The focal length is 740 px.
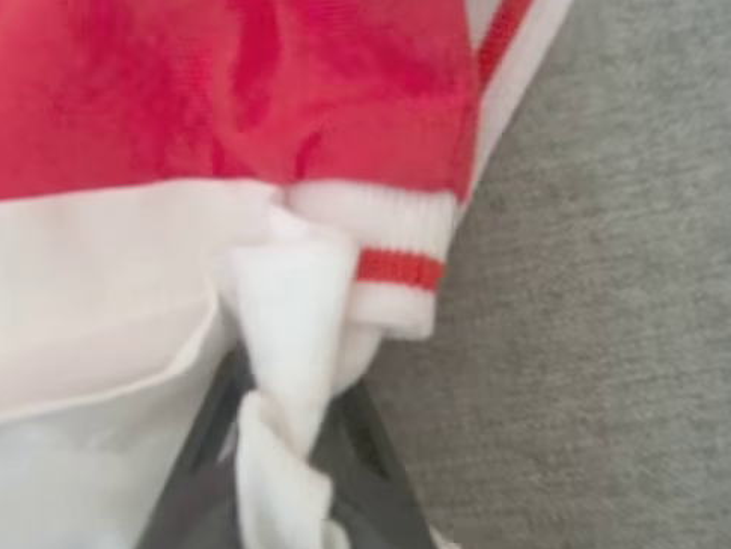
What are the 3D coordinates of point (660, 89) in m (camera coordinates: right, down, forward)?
(0.038, -0.024, 0.100)

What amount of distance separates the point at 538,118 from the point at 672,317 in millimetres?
31

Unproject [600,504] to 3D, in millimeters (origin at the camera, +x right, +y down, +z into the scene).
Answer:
(30, 29, 94)

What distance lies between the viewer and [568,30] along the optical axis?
102mm

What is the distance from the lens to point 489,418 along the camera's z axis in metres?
0.096

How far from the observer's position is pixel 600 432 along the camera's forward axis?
0.311ft

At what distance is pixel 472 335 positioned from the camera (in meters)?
0.097

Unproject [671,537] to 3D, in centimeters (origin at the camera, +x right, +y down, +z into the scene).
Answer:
(3.8, 3.3, 9.3)

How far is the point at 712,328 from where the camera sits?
0.095 m

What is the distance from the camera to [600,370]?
0.096 meters

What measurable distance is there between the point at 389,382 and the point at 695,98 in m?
0.053

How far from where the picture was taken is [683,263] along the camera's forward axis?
9.6 cm

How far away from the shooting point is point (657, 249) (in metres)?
0.097

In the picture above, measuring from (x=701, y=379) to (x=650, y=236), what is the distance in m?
0.019

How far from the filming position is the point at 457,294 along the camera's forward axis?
0.322 ft

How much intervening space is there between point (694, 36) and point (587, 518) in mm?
63
